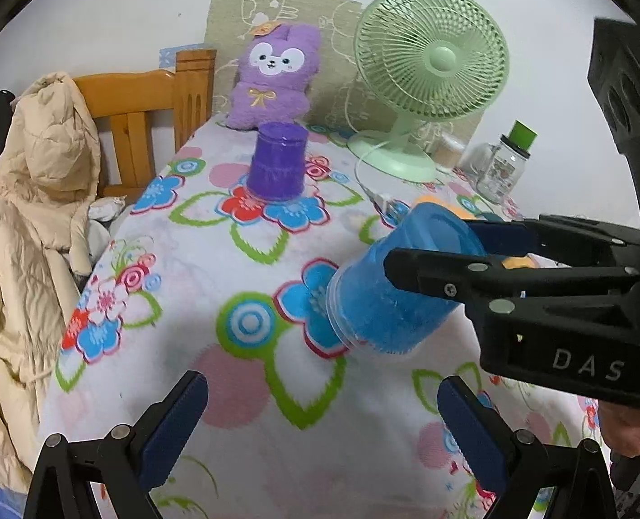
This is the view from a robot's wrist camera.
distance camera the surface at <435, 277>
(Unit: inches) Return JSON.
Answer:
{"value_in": 3.8}
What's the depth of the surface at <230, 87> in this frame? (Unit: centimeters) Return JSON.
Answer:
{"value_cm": 45.7}
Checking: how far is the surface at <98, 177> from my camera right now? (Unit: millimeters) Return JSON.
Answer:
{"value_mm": 476}
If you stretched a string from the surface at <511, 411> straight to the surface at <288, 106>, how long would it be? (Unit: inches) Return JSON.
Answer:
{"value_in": 20.0}
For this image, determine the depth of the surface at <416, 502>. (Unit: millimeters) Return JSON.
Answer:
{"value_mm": 125}
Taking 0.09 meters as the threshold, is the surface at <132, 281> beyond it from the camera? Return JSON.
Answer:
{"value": true}
